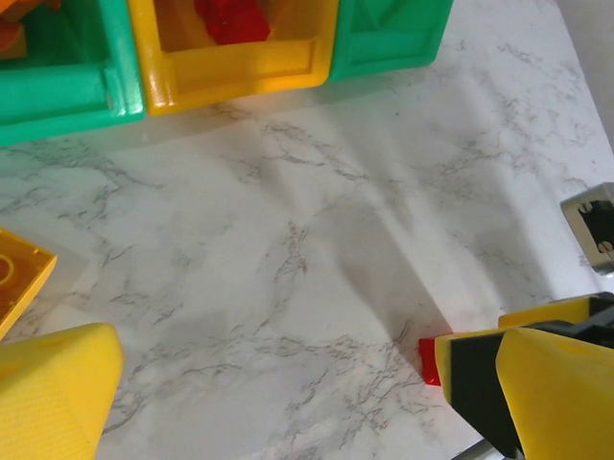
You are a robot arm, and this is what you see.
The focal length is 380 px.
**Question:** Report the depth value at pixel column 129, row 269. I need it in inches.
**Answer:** 7.5in

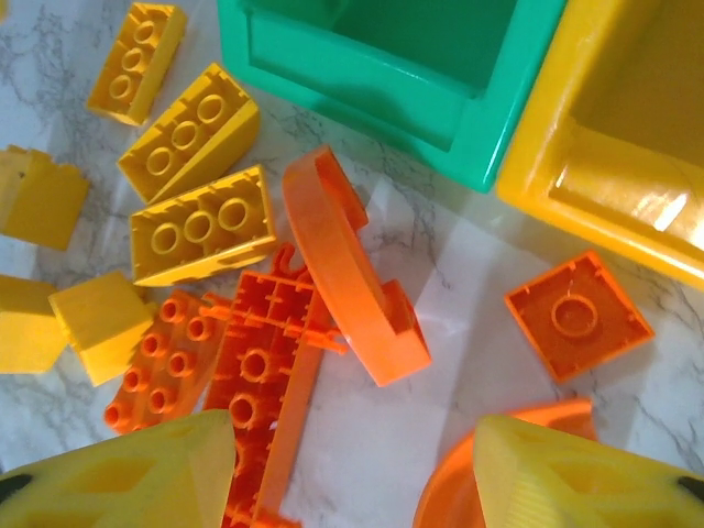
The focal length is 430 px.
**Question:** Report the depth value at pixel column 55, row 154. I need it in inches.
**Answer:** 9.4in

